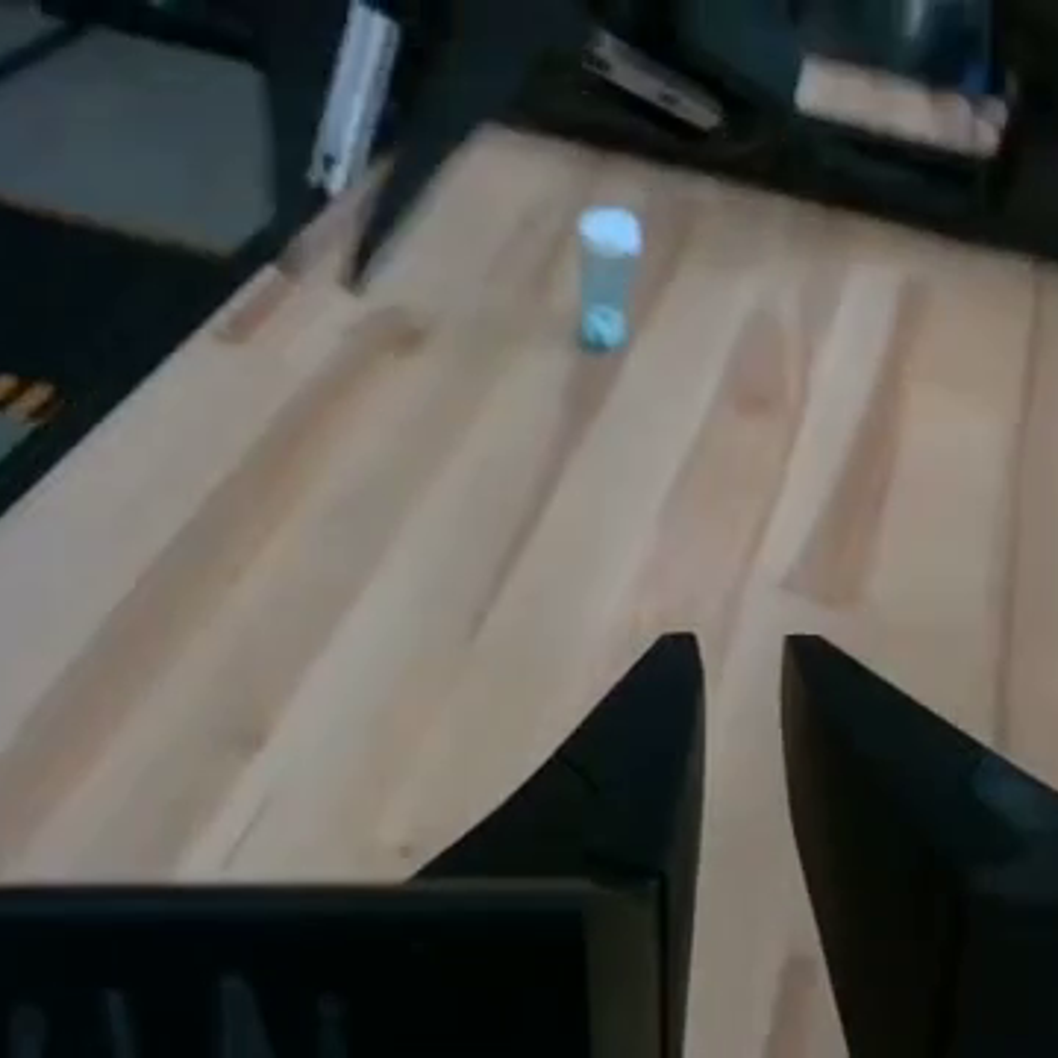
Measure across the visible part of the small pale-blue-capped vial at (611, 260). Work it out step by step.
Real size ≈ 6.5 cm
Edge pixels: (611, 207), (611, 348)
Size in the image = 348 - 207 = 141 px
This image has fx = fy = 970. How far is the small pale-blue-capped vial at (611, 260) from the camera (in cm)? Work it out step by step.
Distance from the camera = focal length * real size / size in the image = 970 * 6.5 / 141 = 44.7 cm
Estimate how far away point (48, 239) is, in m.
1.976
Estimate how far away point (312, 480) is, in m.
0.389
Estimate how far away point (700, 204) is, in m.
0.556
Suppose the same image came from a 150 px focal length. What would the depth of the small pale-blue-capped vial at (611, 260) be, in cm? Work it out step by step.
Distance from the camera = focal length * real size / size in the image = 150 * 6.5 / 141 = 6.9 cm
